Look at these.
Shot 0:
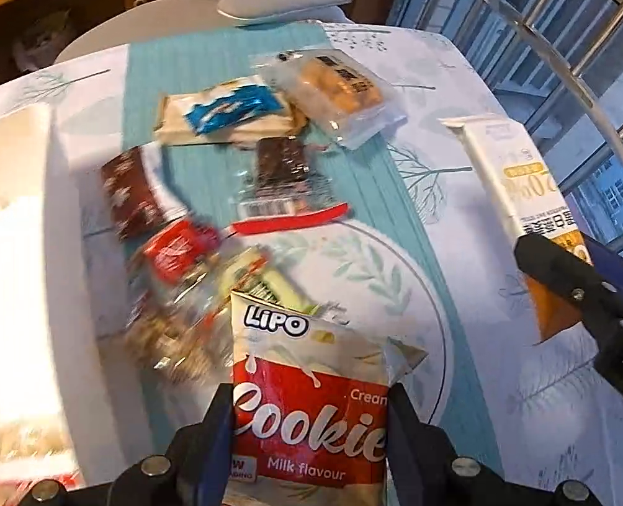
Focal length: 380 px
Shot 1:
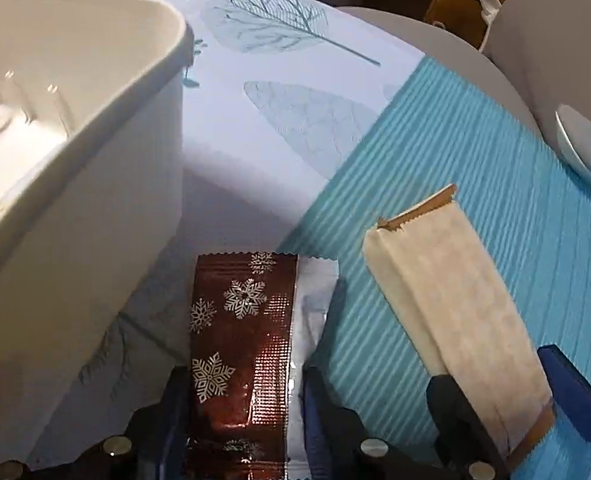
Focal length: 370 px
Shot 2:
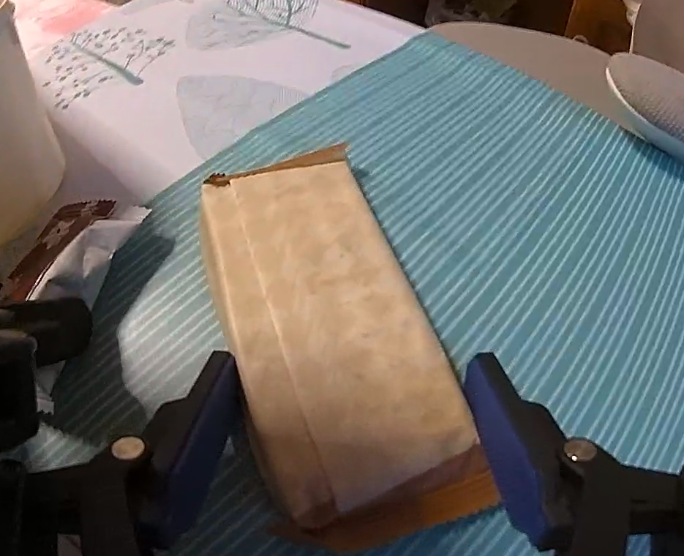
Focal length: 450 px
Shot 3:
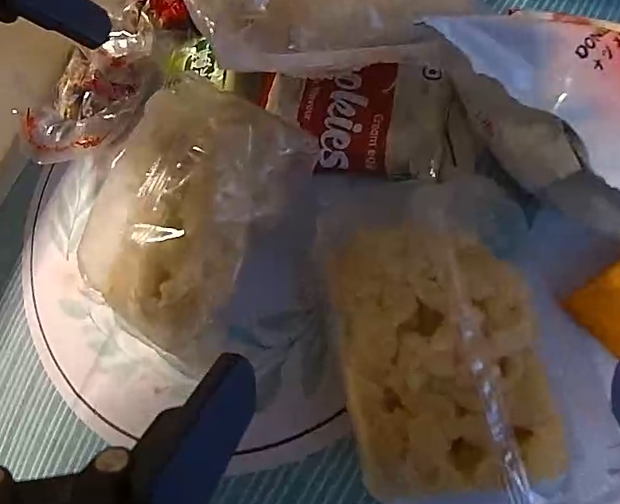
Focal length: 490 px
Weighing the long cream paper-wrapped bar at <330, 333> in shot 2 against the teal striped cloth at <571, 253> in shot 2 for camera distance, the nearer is the long cream paper-wrapped bar.
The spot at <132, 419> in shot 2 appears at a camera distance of twelve centimetres.
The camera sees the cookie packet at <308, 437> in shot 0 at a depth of ten centimetres.
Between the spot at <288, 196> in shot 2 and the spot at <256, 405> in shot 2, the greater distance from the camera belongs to the spot at <288, 196> in shot 2.
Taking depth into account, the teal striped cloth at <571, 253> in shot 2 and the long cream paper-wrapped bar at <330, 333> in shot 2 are ten centimetres apart.
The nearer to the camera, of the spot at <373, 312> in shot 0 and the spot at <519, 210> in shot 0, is the spot at <519, 210> in shot 0.
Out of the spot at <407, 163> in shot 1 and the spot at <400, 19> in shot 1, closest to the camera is the spot at <407, 163> in shot 1.
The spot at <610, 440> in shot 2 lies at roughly eleven centimetres from the camera.
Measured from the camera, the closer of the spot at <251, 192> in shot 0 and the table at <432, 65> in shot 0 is the spot at <251, 192> in shot 0.
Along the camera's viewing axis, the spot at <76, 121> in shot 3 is twenty centimetres out.
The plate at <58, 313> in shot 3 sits nineteen centimetres from the camera.
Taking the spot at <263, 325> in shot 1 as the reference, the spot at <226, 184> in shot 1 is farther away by four centimetres.
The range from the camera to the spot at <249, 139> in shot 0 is thirty-one centimetres.
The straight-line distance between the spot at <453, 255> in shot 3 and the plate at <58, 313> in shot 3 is seventeen centimetres.
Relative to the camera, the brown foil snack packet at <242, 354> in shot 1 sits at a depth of eleven centimetres.
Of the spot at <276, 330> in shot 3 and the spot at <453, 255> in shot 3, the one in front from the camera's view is the spot at <453, 255> in shot 3.
